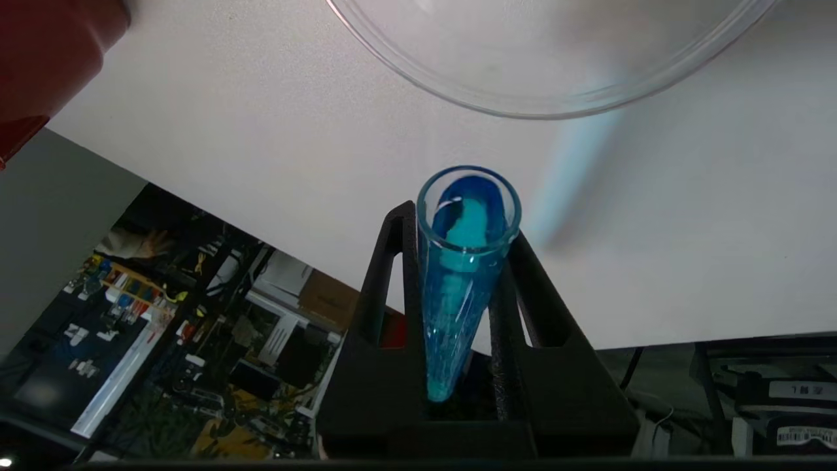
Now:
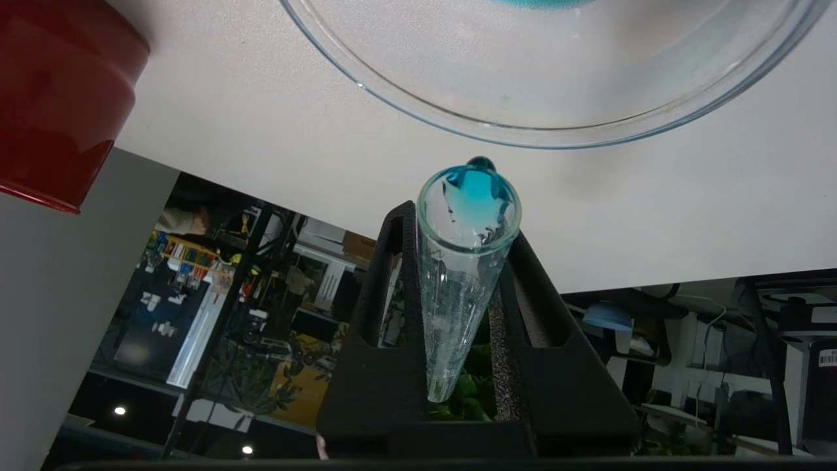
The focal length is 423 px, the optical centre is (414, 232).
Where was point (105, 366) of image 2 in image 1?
[3, 404]
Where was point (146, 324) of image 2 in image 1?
[63, 360]
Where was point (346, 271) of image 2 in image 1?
[298, 326]
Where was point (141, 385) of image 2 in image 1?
[39, 433]
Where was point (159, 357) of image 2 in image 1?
[69, 400]
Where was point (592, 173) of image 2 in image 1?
[569, 201]
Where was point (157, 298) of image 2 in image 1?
[84, 332]
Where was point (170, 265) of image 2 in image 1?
[107, 296]
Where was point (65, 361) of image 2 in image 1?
out of view
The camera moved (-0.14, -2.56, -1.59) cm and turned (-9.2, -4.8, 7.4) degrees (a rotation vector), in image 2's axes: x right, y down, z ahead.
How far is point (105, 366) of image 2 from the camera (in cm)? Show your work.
In image 1: (3, 404)
Lens distortion: small
With the camera's turn undone = (3, 404) rotated by (9.2, 4.8, -7.4) degrees = (104, 363)
Shift in y = 363 - 366 = -3 px, too small to triangulate
Estimated depth ≈ 336.9 cm
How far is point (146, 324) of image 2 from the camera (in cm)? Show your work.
In image 1: (63, 360)
Lens distortion: small
With the camera's turn undone = (63, 360) rotated by (9.2, 4.8, -7.4) degrees = (144, 321)
Shift in y = 321 - 324 = -3 px, too small to triangulate
Estimated depth ≈ 339.9 cm
